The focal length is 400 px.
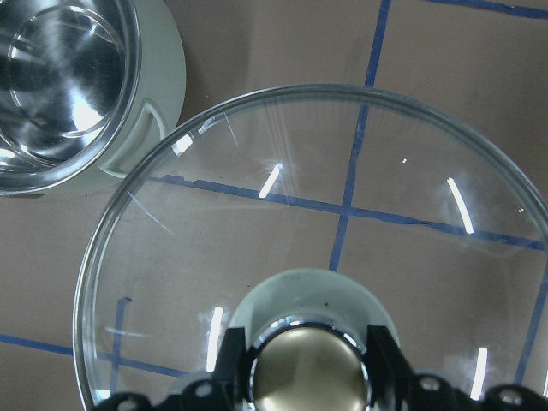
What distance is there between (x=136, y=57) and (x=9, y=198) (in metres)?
0.290

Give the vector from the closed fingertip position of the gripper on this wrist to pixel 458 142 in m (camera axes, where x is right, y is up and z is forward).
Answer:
(0.080, 0.089, 0.041)

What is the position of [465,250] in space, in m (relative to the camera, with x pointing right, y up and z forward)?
(0.212, -0.050, 0.445)

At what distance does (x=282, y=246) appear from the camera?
18.05 inches

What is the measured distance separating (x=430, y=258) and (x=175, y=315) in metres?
0.288

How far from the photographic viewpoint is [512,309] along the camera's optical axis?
0.449 metres

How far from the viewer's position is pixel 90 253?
20.7cm

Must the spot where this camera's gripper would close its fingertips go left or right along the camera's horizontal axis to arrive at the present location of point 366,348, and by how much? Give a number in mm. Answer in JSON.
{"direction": "right", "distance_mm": 20}

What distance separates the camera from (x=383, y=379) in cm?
13.2

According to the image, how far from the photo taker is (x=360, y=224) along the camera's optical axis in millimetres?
450

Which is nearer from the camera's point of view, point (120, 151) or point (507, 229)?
point (120, 151)

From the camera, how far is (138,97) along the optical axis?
32.1 centimetres

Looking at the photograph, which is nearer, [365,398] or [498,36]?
[365,398]

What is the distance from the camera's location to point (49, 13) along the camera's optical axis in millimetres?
405

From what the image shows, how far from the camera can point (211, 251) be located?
1.437 feet

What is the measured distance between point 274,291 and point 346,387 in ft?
0.150

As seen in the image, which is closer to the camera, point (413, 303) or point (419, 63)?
point (419, 63)

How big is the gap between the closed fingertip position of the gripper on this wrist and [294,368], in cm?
2.6

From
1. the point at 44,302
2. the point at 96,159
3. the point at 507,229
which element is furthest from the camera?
the point at 44,302

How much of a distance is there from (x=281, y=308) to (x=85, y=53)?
377mm

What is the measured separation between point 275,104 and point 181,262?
0.260 m

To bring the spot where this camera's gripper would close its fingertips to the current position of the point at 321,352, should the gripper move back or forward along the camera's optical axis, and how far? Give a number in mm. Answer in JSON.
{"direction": "back", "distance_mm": 25}

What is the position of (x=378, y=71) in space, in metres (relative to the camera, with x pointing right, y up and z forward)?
(0.110, 0.144, 0.429)

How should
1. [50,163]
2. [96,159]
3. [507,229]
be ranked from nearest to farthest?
1. [96,159]
2. [50,163]
3. [507,229]

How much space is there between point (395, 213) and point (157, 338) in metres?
0.292

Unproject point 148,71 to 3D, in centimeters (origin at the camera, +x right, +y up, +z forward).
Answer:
(-10.5, 11.1, 32.9)

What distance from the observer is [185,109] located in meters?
0.451
